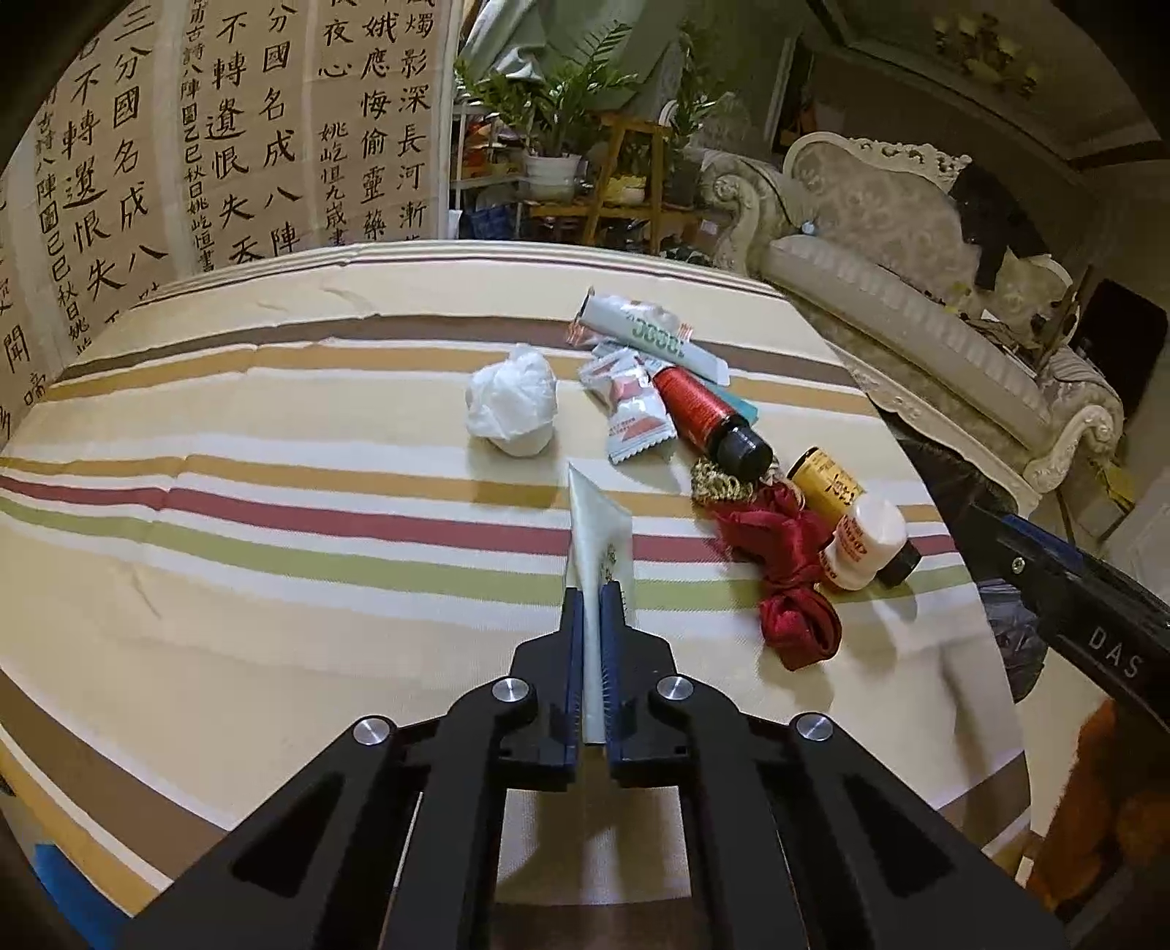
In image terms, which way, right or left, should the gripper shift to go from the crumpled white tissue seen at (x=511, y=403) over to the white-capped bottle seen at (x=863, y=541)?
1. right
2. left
1. right
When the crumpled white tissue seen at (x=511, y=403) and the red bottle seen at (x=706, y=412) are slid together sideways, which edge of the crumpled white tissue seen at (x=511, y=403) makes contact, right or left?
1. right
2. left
1. right
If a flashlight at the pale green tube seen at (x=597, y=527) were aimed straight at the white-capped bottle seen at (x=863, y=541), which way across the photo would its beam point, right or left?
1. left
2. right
2. right
